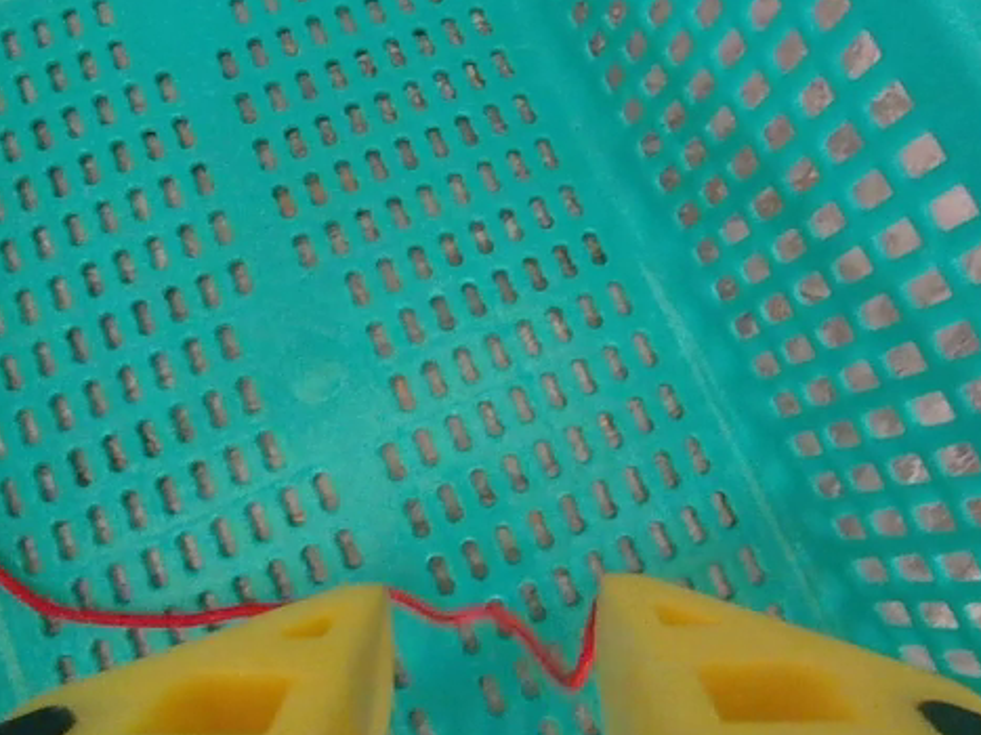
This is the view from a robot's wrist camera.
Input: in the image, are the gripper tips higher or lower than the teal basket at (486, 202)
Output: Lower
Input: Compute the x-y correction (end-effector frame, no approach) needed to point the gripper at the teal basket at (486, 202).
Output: Left: 0.0 centimeters, then up: 0.2 centimeters
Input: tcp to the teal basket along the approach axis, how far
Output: 14.7 centimeters
